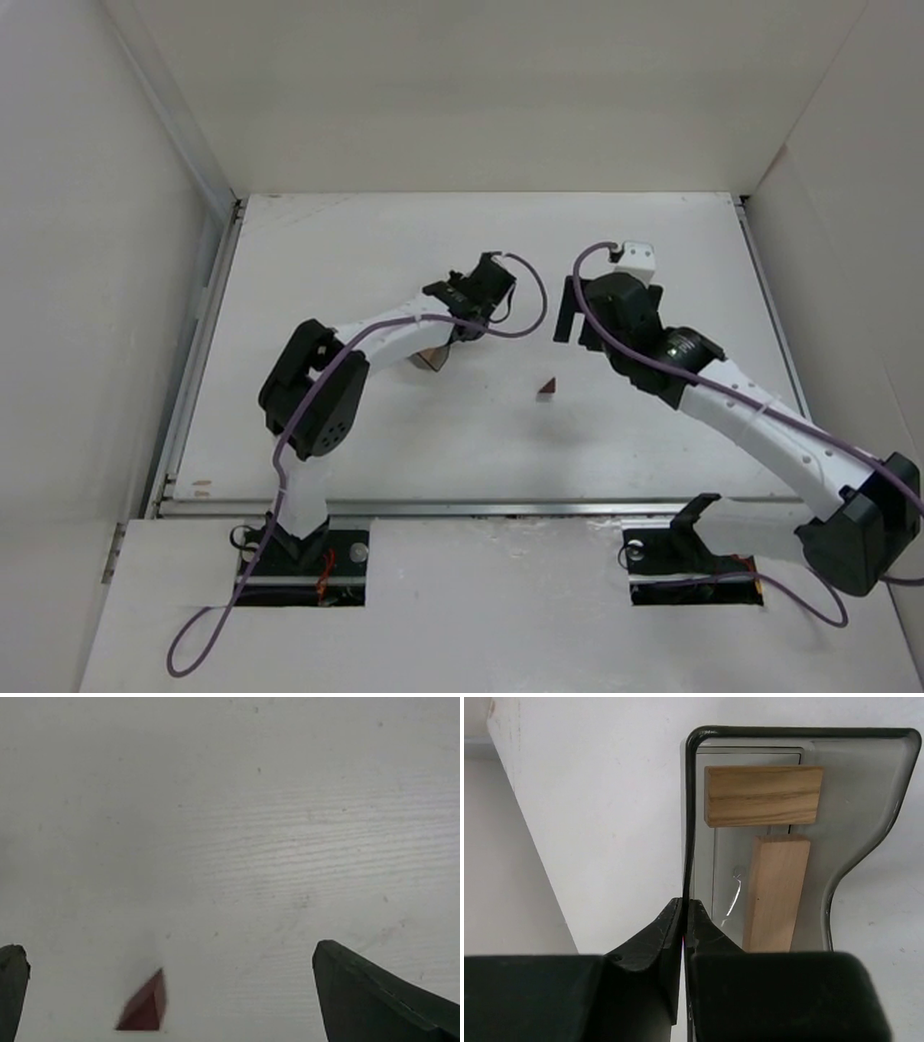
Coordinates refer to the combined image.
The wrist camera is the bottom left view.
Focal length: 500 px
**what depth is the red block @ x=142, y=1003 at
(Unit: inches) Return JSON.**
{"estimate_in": 13.2}

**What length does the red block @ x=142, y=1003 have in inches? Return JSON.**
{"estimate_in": 1.8}

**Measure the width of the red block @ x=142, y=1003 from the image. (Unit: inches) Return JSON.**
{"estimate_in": 0.9}

